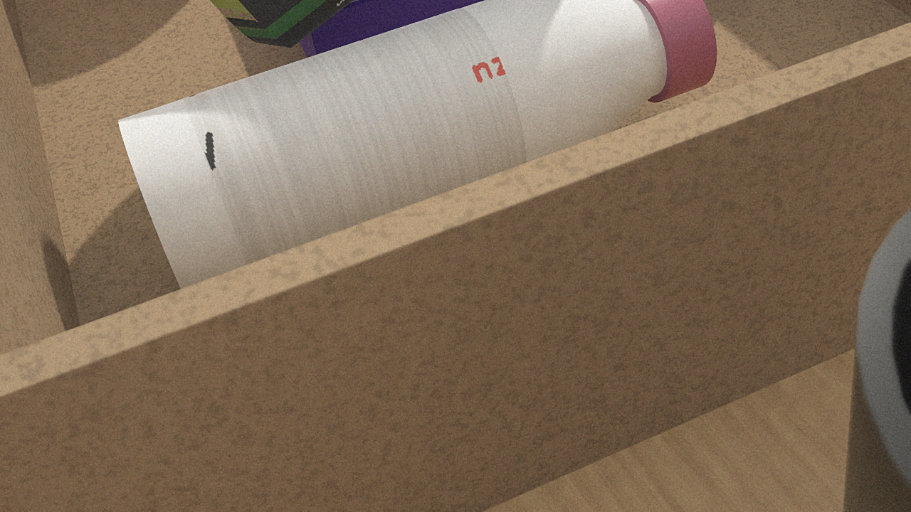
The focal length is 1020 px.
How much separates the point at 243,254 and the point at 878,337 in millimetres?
155

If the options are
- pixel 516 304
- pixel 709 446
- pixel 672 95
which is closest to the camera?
pixel 516 304

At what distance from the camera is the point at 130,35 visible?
0.341 metres

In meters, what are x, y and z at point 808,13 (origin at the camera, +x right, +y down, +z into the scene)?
(0.105, -0.073, 0.304)

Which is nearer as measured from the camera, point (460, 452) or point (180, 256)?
point (460, 452)

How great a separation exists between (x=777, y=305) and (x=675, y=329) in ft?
0.077

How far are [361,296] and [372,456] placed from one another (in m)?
0.038

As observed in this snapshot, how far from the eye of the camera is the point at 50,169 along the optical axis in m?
0.292

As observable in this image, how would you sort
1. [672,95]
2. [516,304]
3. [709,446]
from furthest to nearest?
1. [672,95]
2. [709,446]
3. [516,304]

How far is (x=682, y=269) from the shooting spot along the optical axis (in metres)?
0.176

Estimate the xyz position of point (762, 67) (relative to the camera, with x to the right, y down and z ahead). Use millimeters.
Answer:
(87, -53, 287)

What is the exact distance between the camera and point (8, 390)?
0.445 ft

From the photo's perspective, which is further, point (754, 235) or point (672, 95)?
point (672, 95)

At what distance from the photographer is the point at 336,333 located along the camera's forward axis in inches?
6.01

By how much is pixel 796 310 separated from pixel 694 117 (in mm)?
58

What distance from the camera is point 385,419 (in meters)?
0.170

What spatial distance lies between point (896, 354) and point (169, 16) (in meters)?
0.294

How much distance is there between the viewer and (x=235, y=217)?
0.714 ft

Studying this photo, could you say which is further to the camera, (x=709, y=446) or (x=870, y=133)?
(x=709, y=446)

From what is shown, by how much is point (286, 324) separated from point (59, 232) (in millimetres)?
145

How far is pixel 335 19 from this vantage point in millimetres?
286

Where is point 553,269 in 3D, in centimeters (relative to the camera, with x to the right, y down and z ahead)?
(1.6, 0.2, 16.3)

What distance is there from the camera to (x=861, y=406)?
9.2cm
